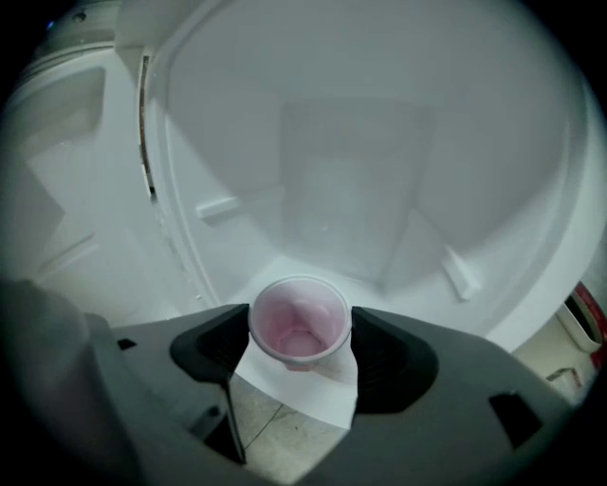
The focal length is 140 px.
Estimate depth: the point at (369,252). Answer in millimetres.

Around 198 millimetres

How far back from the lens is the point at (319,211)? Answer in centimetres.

Around 20.3 centimetres

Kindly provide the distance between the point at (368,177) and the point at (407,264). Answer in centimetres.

Around 12.5 centimetres

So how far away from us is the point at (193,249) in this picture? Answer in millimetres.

Around 130 millimetres

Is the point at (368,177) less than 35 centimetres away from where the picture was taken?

Yes

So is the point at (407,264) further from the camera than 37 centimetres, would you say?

No

